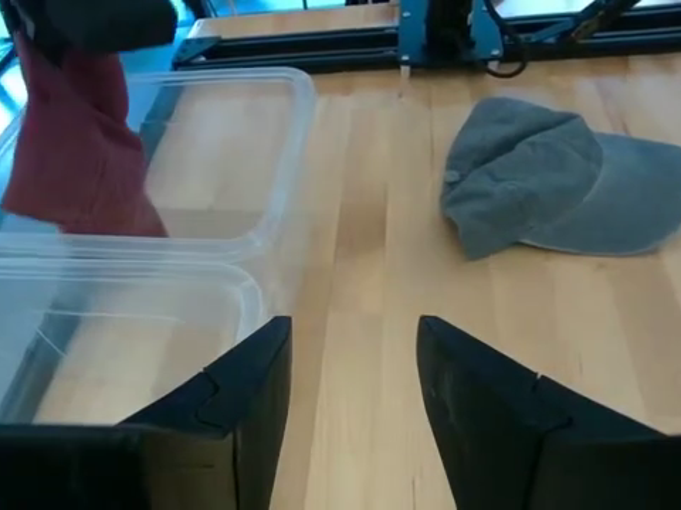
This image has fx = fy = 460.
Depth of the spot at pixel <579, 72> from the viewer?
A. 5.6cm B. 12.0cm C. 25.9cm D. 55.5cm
D.
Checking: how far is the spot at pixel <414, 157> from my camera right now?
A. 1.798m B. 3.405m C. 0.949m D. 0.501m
D.
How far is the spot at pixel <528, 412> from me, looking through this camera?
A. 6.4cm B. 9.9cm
A.
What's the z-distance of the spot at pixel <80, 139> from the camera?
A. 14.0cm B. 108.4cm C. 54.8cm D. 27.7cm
D.
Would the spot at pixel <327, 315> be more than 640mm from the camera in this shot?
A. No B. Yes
A.
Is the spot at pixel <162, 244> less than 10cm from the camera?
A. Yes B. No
B.
